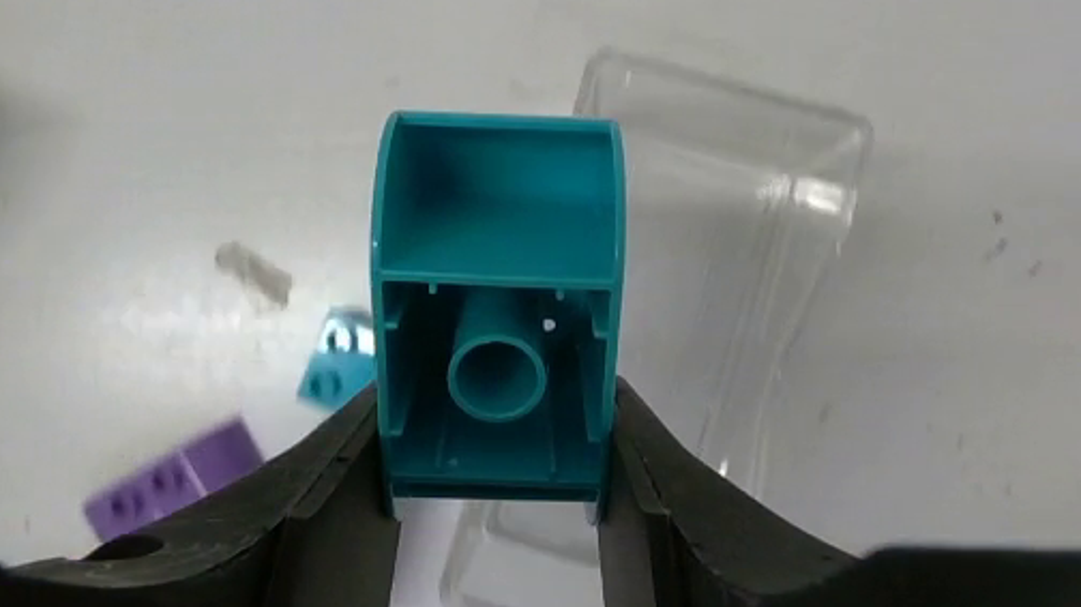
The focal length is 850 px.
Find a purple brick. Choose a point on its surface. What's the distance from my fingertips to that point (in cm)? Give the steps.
Where the fingertips would meet: at (500, 396), depth ≈ 14.9 cm
Purple brick: at (221, 455), depth ≈ 28.2 cm
Ahead = object depth − fingertip depth = 28.2 − 14.9 = 13.3 cm
Right of the fingertips ≈ -9.9 cm
Down from the fingertips ≈ 3.7 cm
Total distance = √(ahead² + right² + down²) = √(13.3² + (-9.9)² + 3.7²) = 17.0 cm
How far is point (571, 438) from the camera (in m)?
0.127
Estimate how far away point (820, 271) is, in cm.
28.8
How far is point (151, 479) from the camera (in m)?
0.275
